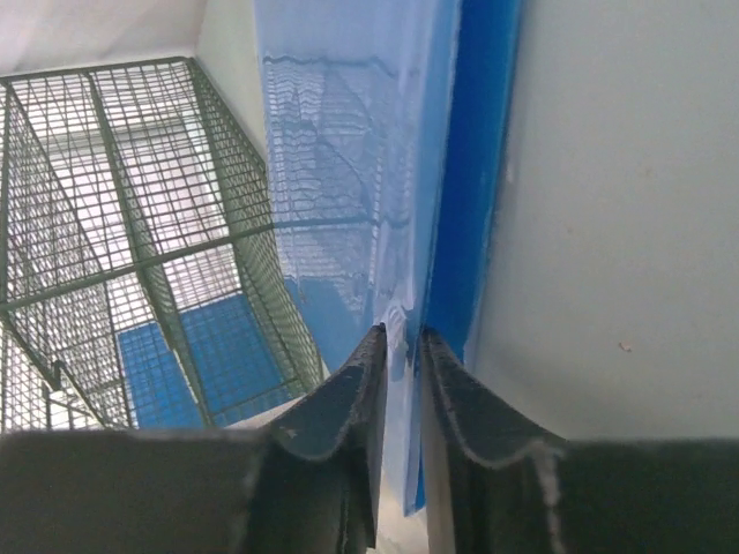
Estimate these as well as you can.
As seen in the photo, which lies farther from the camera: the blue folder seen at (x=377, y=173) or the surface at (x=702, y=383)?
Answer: blue folder seen at (x=377, y=173)
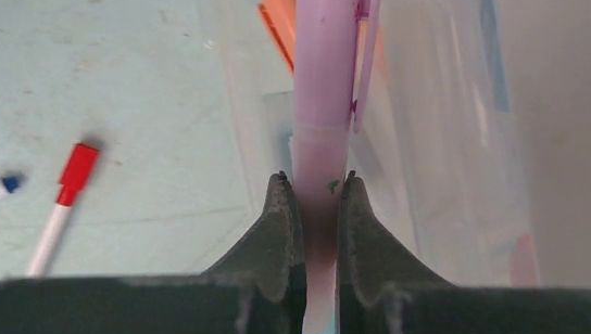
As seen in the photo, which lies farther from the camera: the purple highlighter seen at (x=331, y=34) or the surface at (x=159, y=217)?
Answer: surface at (x=159, y=217)
